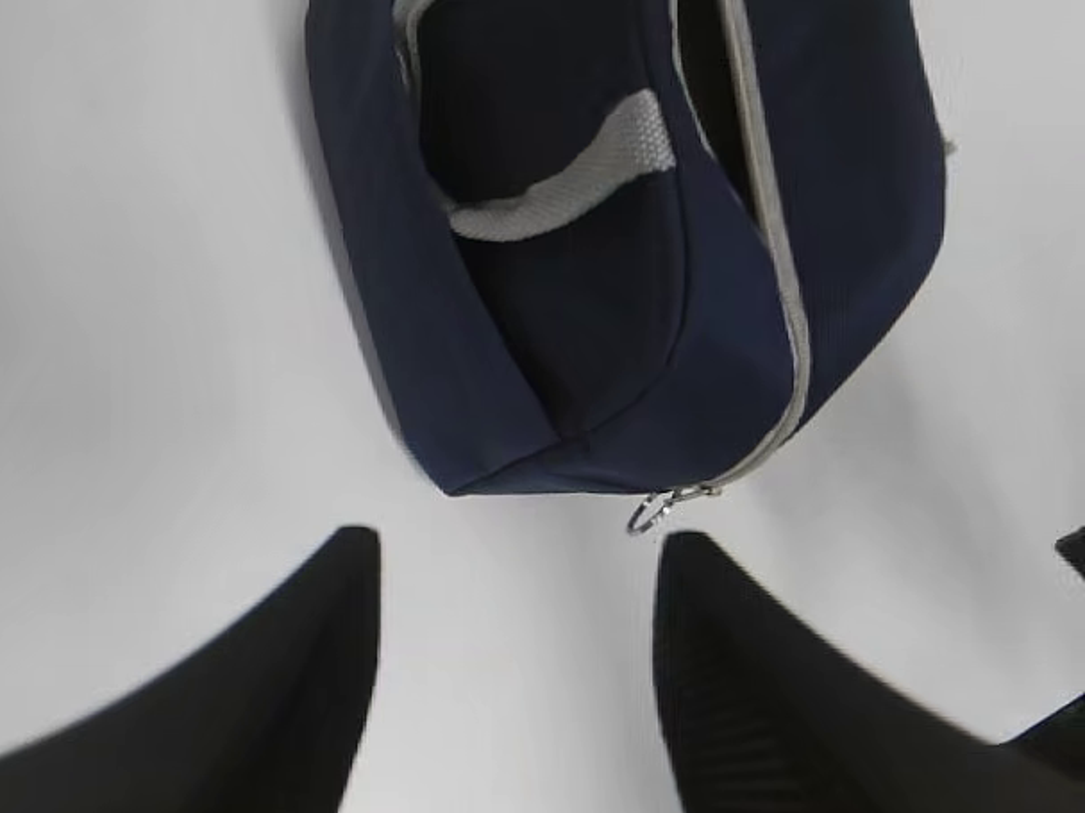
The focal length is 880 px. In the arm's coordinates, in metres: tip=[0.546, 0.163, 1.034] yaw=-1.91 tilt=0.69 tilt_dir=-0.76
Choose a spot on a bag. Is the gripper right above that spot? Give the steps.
Bag: at (639, 222)
Going straight down, the gripper lands at: (311, 627)
Error right in the picture ≈ 0.047 m
Error up in the picture ≈ 0.095 m
Picture right, in the arm's axes = (cos(yaw), sin(yaw)) = (cos(-1.91), sin(-1.91)) = (-0.333, -0.943)
Picture up, in the arm's axes = (-sin(yaw), cos(yaw)) = (0.943, -0.333)
Move = error right × picture right + error up × picture up = 0.047 × (-0.333, -0.943) + 0.095 × (0.943, -0.333) = (0.074, -0.076) m
New position = tip + move = (0.546, 0.163) + (0.074, -0.076) = (0.620, 0.087) m
Distance to move = √(0.074² + (-0.076)²) = 0.106 m
Lined up (within 0.02 m)? 0.106 ≥ 0.02, so no
